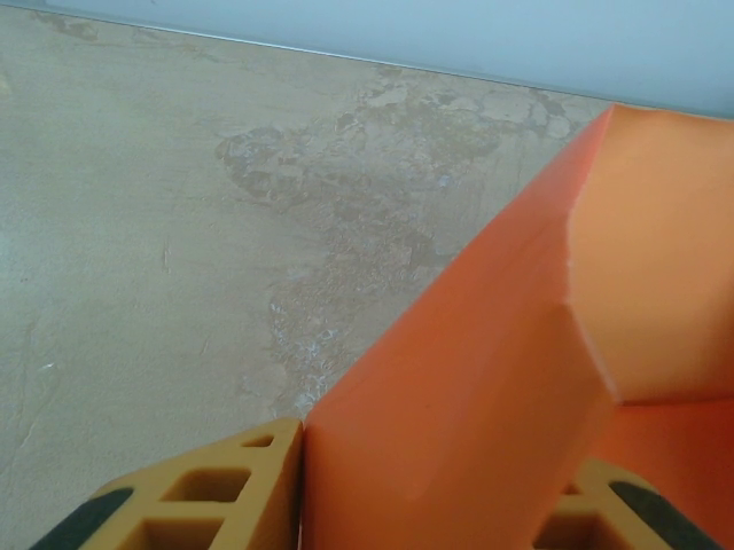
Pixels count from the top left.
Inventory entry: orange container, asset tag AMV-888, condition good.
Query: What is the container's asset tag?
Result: AMV-888
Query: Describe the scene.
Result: Two yellow-orange gripper fingers with dark pads are at the bottom of the view, on either side of the wall of an orange, open container. Behind it is a worn, grayish-beige surface with scuffed, patchy marks. A pale blue-gray area runs along the top.
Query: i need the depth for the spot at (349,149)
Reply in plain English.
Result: Close to 361 mm.
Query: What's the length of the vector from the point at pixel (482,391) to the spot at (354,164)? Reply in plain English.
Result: Roughly 316 mm in a straight line.
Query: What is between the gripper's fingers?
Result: The wall of an orange container
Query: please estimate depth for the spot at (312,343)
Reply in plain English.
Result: 262 mm.
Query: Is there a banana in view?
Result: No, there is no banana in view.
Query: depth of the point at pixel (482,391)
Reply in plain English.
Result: Maybe 54 mm.
